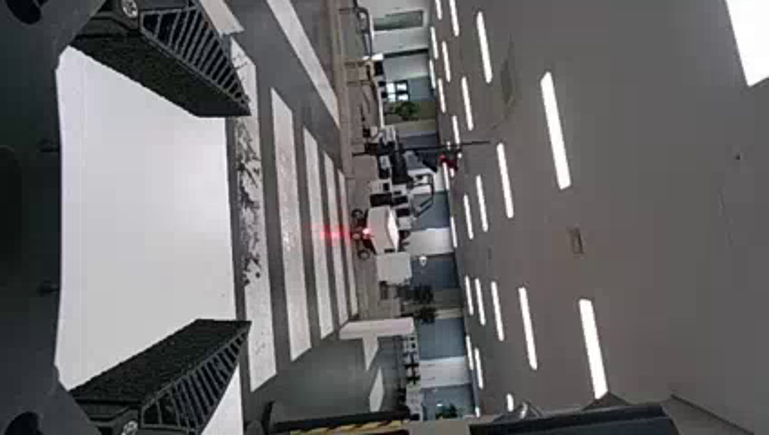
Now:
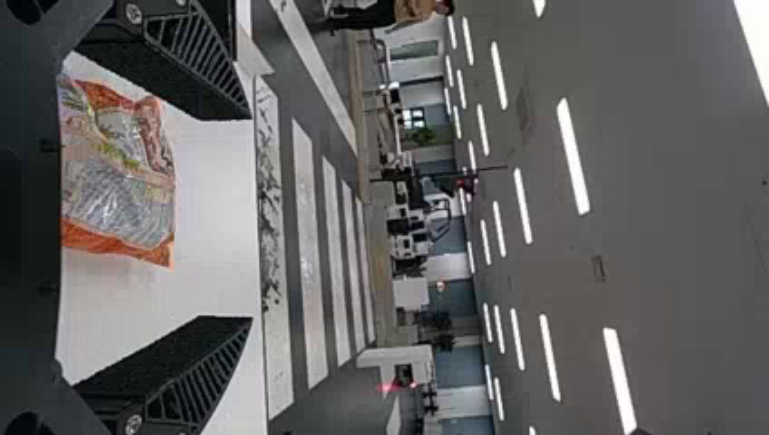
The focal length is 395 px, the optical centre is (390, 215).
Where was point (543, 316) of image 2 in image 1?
[522, 288]
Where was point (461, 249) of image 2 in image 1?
[444, 224]
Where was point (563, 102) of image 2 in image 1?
[547, 76]
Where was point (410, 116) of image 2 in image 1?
[394, 90]
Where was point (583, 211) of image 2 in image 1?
[563, 185]
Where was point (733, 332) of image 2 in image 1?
[700, 301]
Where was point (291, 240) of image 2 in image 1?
[271, 213]
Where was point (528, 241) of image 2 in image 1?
[510, 216]
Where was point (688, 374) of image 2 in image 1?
[657, 341]
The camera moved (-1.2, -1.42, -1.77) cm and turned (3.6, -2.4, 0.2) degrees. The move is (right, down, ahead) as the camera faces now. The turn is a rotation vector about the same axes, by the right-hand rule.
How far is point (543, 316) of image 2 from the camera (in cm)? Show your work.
In image 1: (522, 288)
Lens distortion: small
Without the rotation = (522, 288) rotated by (-3.6, 2.4, -0.2) degrees = (543, 315)
Parallax in y = 315 - 316 = -1 px, too small to triangulate
Depth ~ 610.3 cm
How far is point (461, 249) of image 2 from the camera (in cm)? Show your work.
In image 1: (444, 224)
Lens distortion: small
Without the rotation = (444, 224) rotated by (-3.6, 2.4, -0.2) degrees = (461, 249)
Parallax in x = 461 - 461 = 0 px, too small to triangulate
Depth ~ 1278.7 cm
